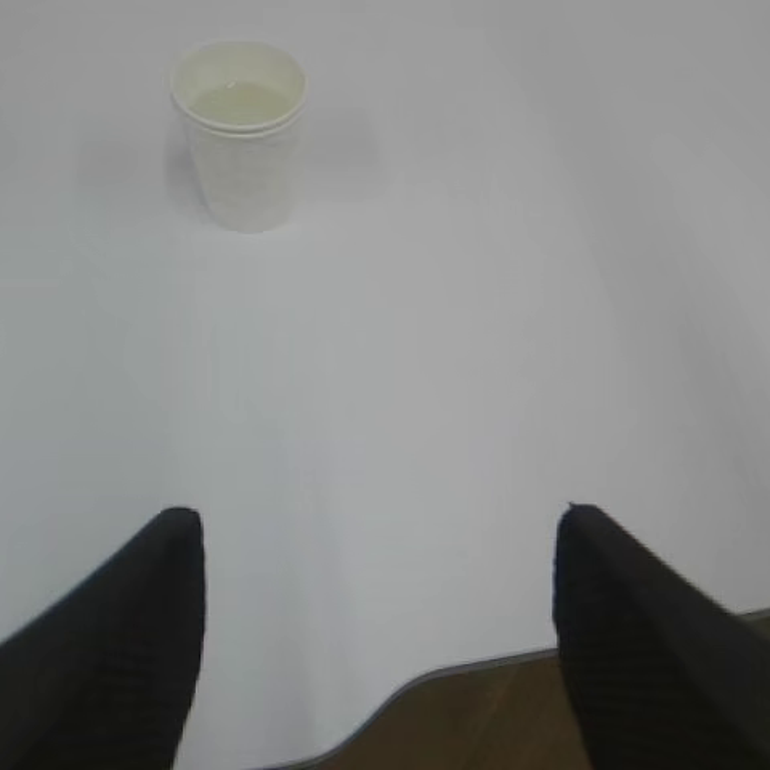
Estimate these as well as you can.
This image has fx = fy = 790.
Planning a pinch grasp on the paper cup: how wide is it? Round it.
0.06 m
Report the depth value at the paper cup. Round it.
0.39 m
Let me know the length of the paper cup. Round it.
0.10 m
